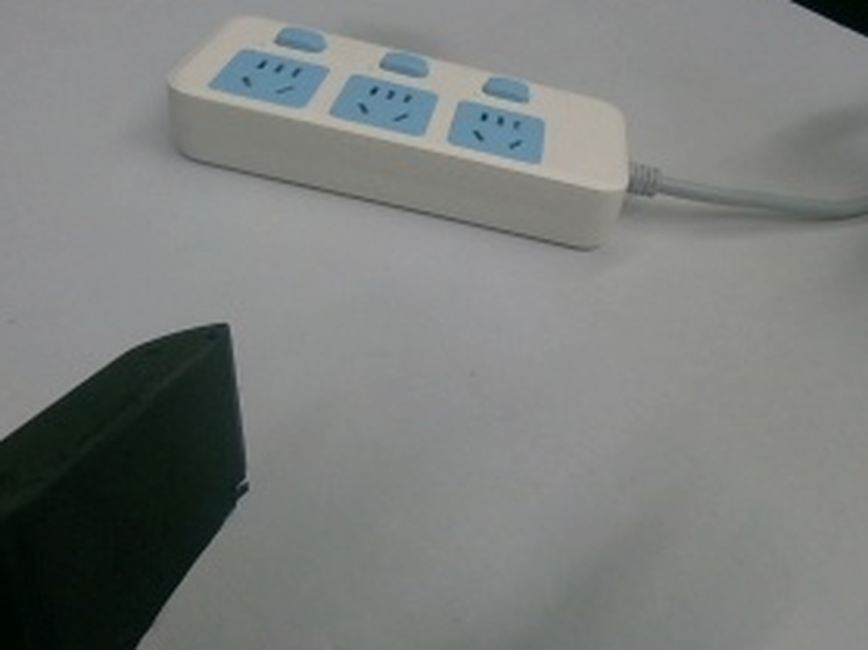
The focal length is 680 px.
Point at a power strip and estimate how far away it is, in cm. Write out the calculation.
Position in the image: (325, 110)
Endpoints: (173, 76), (628, 180)
Apparent size = √((628 - 173)² + (180 - 76)²) = 467 px
True size ≈ 16.6 cm
Depth = focal length × true size / apparent size = 680 × 16.6 / 467 = 24.2 cm
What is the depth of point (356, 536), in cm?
16.1
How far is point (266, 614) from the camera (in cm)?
14.4
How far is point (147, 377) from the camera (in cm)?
7.3
